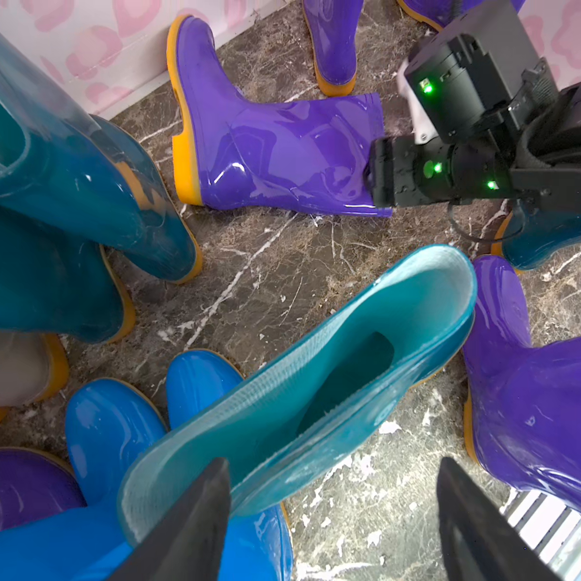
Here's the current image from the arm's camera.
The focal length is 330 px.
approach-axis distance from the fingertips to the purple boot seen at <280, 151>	37.9 cm
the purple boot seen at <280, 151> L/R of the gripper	left
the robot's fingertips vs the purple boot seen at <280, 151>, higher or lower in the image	lower
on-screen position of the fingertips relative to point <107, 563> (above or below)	above
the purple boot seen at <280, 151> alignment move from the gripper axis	left: 6.4 cm, up: 4.8 cm
